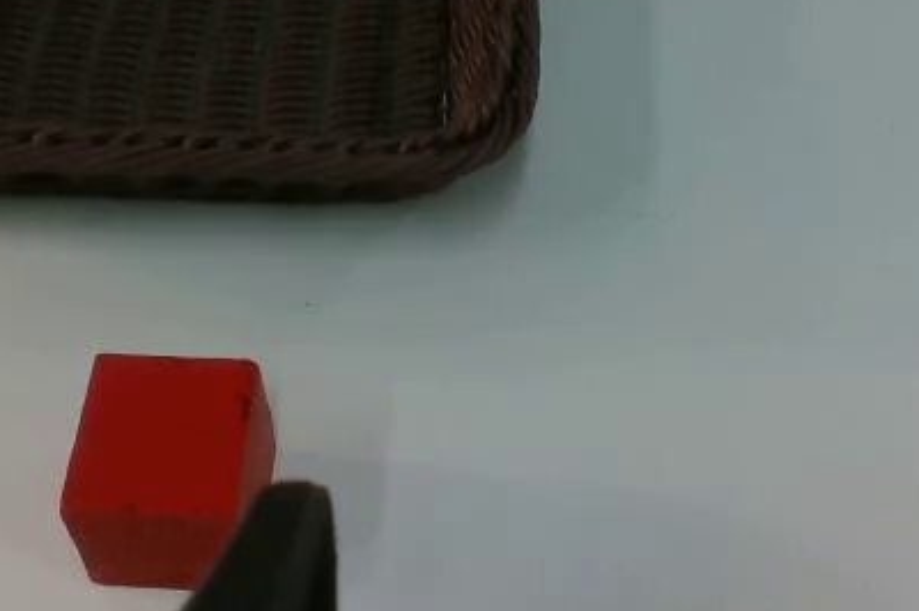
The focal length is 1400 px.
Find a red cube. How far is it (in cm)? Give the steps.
Pixel: (175, 439)
Opposite edges: (163, 587), (174, 358)
Size in the image = √((174 - 163)² + (587 - 358)²) = 229 px
Actual size ≈ 6.7 cm
Depth = focal length × actual size / size in the image = 1400 × 6.7 / 229 = 41.0 cm
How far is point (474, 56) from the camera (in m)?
0.493
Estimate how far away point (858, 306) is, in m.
0.461
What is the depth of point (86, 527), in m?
0.379
